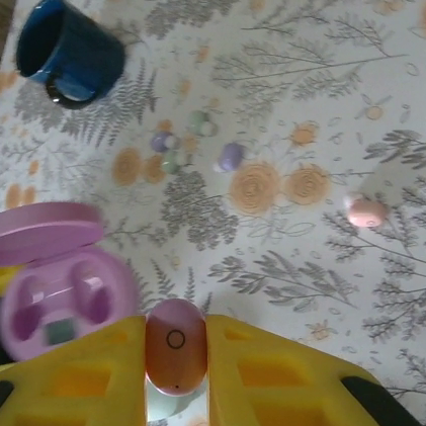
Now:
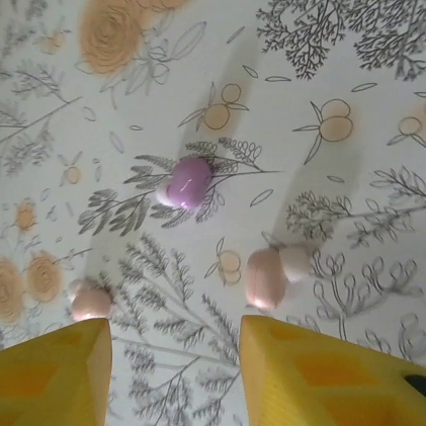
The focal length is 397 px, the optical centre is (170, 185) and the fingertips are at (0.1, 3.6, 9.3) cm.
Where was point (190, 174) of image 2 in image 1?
out of view
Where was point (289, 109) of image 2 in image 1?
out of view
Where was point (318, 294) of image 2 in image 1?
out of view
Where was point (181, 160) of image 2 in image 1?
out of view
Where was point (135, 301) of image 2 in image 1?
[409, 221]
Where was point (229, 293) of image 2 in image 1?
out of view
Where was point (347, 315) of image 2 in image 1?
out of view
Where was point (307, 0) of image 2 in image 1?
out of view
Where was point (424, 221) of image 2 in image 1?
out of view
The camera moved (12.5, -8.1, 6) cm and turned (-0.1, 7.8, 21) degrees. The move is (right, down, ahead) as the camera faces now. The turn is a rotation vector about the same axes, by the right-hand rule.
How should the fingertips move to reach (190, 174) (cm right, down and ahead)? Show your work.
Match in image 1: out of view, so can't triangulate
Depth by eye ≈ 15.8 cm
Right of the camera = (x − centre x) × depth / focal length = (190 − 170) × 15.8 / 397 = 0.8 cm
Down from the camera = (y − centre y) × depth / focal length = (174 − 185) × 15.8 / 397 = -0.4 cm
From the fingertips = (right, down, depth) − fingertips = (0.8, -0.4, 15.8) − (0.1, 3.6, 9.3) = (0.7, -4.0, 6.5) cm
Between the fingers? no
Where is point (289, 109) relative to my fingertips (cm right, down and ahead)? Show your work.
Match in image 1: out of view, so can't triangulate
Depth by eye ≈ 14.8 cm
Right of the camera = (x − centre x) × depth / focal length = (289 − 170) × 14.8 / 397 = 4.4 cm
Down from the camera = (y − centre y) × depth / focal length = (109 − 185) × 14.8 / 397 = -2.8 cm
From the fingertips = (right, down, depth) − fingertips = (4.4, -2.8, 14.8) − (0.1, 3.6, 9.3) = (4.3, -6.4, 5.5) cm
Between the fingers? no
